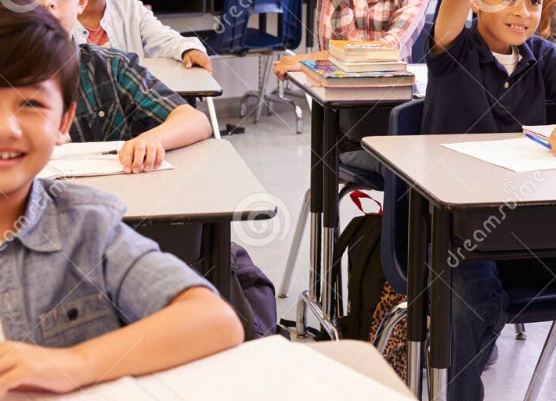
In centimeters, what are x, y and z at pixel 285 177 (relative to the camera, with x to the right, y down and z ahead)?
(3, -10, 498)

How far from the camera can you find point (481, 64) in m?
2.65

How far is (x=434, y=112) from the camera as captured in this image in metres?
2.69

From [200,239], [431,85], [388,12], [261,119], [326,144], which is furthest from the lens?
[261,119]

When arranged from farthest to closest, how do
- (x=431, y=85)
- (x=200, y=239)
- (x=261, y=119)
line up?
(x=261, y=119), (x=431, y=85), (x=200, y=239)

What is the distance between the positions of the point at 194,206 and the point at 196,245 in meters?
0.08

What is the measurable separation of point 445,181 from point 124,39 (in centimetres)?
183

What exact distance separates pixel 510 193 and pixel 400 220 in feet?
1.44

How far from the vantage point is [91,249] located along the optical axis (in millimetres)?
1370

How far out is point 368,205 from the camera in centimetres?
476

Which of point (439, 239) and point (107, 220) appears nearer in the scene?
point (107, 220)

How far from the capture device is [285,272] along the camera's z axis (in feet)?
12.1

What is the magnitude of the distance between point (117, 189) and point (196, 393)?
104 cm

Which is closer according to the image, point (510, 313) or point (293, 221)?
point (510, 313)

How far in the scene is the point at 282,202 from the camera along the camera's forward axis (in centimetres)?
456

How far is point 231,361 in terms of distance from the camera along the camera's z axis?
122 centimetres

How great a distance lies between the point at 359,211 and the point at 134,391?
319 cm

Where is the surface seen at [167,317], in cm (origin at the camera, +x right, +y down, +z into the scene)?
(-11, 12, 122)

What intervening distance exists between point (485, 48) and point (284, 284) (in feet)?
4.09

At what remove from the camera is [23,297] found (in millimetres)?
1346

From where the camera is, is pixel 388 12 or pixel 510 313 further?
pixel 388 12

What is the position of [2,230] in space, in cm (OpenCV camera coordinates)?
(-33, 3, 140)

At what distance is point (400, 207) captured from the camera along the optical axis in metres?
2.47
